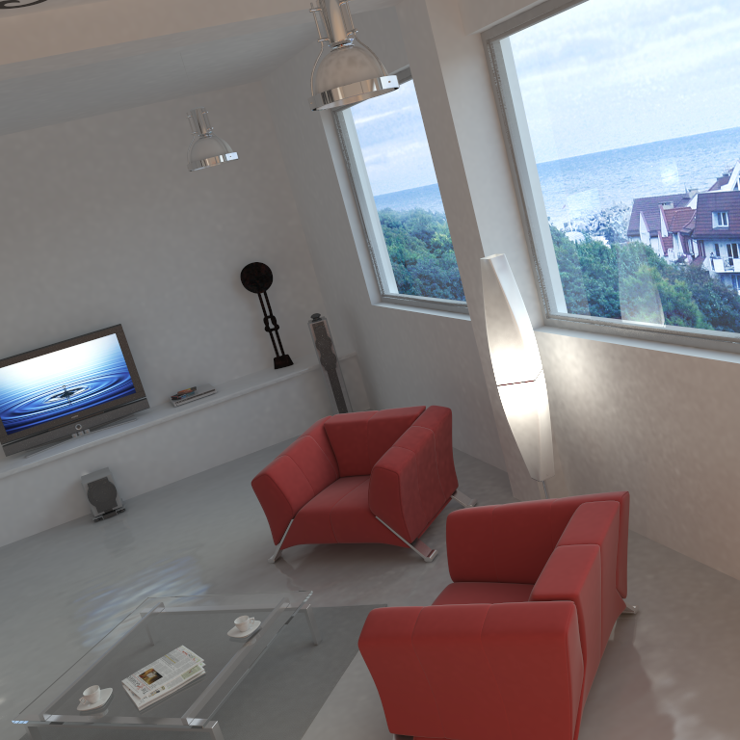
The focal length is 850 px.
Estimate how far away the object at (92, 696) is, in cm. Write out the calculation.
Edge pixels: (77, 709), (112, 689)
Physical size: about 20.0 cm
Size in the image = sqrt((112 - 77)^2 + (709 - 689)^2) = 40 px
Depth = focal length * physical size / size in the image = 850 * 20.0 / 40 = 425.0 cm
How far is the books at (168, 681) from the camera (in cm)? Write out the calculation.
Edge pixels: (130, 698), (201, 657)
Physical size: about 40.4 cm
Size in the image = sqrt((201 - 130)^2 + (698 - 657)^2) = 82 px
Depth = focal length * physical size / size in the image = 850 * 40.4 / 82 = 418.8 cm
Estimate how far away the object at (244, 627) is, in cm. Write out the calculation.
Edge pixels: (227, 634), (261, 622)
Physical size: about 18.9 cm
Size in the image = sqrt((261 - 227)^2 + (634 - 622)^2) = 36 px
Depth = focal length * physical size / size in the image = 850 * 18.9 / 36 = 446.2 cm
